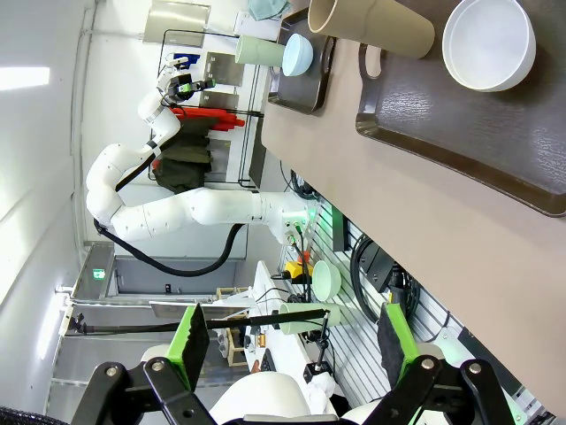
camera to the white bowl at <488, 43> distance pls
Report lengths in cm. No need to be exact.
26 cm.
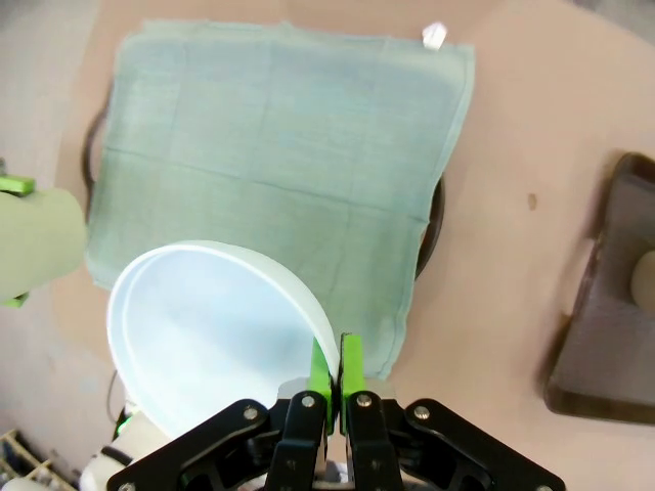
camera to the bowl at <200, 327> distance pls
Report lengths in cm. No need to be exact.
18 cm.
